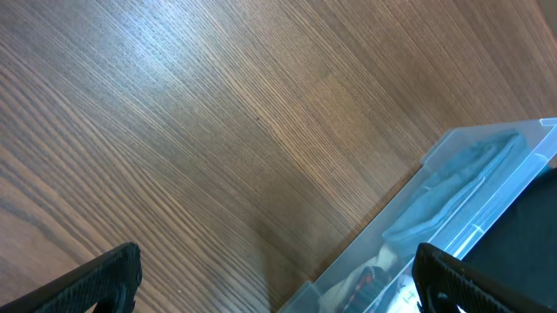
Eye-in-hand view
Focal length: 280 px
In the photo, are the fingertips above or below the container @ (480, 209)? Below.
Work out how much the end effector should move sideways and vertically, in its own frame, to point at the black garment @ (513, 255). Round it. Right by 22 centimeters, then down by 12 centimeters.
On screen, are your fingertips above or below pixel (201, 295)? Above.
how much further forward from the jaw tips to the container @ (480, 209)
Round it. 11 centimeters.
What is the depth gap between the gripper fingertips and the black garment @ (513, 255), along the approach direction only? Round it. 12 centimeters.
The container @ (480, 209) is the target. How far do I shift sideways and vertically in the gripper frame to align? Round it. Right by 16 centimeters, then down by 6 centimeters.
